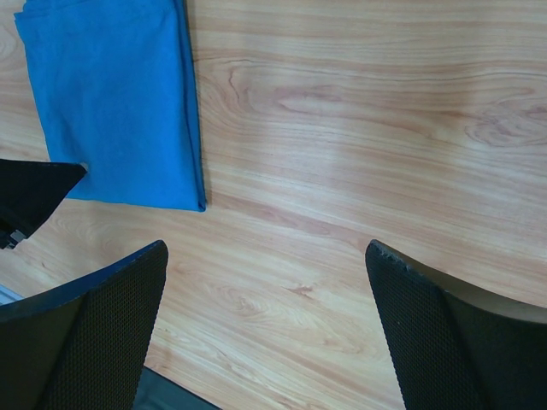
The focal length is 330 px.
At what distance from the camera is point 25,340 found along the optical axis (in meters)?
0.063

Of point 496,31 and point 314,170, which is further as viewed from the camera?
point 314,170

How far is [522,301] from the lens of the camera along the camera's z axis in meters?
0.214

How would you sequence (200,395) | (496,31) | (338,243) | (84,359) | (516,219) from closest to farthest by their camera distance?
1. (84,359)
2. (496,31)
3. (516,219)
4. (338,243)
5. (200,395)

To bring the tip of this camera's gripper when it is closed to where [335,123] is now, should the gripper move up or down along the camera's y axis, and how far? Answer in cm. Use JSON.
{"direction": "up", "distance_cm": 7.6}

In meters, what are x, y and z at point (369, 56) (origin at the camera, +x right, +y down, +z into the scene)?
(0.063, -0.093, 0.209)

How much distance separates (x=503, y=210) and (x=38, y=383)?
0.780 feet

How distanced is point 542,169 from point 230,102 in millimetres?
211

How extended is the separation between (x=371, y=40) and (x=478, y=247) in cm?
15.0

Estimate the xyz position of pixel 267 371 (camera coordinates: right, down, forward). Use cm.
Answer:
(-0.2, 17.1, 33.6)

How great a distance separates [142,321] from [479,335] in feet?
0.342

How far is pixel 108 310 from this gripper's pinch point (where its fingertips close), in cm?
7.1

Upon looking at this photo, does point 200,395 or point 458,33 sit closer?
point 458,33

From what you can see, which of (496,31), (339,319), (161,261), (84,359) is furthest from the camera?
(339,319)

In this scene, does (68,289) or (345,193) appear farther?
(345,193)

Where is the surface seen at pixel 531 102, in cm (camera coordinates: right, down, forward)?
(14.5, -5.6, 18.1)

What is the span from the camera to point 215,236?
310 millimetres

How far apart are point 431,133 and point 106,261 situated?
1.224 feet

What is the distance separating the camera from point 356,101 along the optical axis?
220mm

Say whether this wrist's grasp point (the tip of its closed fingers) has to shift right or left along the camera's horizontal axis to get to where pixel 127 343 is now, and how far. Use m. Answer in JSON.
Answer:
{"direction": "left", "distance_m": 0.045}

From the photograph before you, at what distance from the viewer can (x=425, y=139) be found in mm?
210

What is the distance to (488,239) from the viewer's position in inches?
8.33

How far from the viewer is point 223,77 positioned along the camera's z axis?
0.257 m

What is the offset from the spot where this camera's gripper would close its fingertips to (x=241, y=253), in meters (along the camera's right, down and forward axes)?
(-0.025, 0.025, 0.154)

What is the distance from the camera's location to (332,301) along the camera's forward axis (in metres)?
0.277

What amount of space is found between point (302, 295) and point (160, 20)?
0.810ft

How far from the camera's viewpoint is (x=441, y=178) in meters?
0.213
